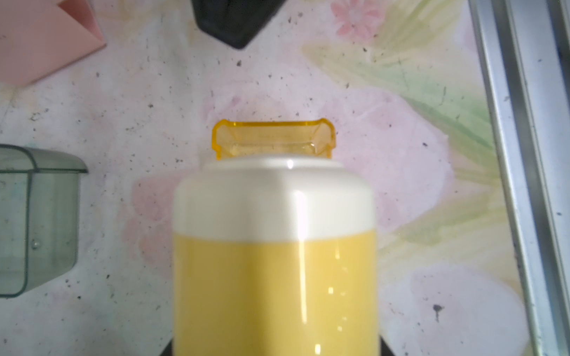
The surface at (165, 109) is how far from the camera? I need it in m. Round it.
0.12 meters.

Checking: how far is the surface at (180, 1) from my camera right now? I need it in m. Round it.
0.13 meters.

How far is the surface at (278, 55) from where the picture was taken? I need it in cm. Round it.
13 centimeters.

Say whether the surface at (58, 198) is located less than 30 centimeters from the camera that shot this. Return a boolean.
True

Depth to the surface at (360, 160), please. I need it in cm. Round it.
13 centimeters.

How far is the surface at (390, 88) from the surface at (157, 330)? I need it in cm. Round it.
17 centimeters.

